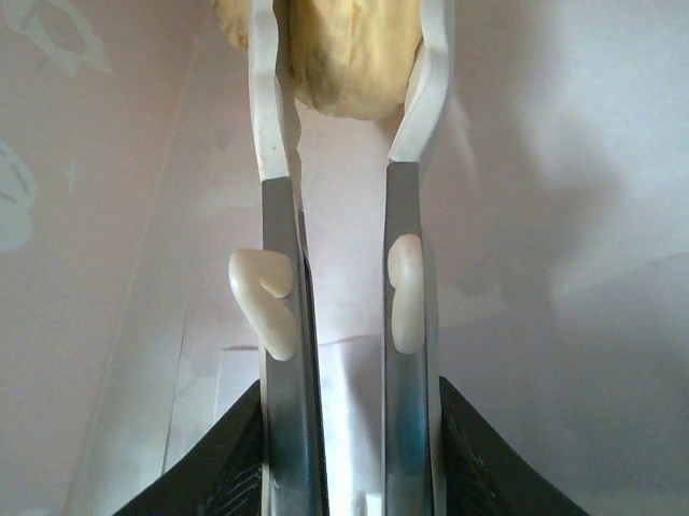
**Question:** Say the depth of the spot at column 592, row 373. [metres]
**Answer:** Roughly 0.147 m

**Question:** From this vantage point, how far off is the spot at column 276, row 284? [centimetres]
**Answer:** Roughly 8.3 cm

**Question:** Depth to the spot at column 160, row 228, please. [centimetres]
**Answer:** Roughly 23.3 cm

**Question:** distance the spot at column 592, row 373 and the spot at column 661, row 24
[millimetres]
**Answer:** Roughly 126 mm

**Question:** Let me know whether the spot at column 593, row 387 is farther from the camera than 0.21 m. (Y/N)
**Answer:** N

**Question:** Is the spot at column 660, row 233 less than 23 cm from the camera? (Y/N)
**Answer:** Y

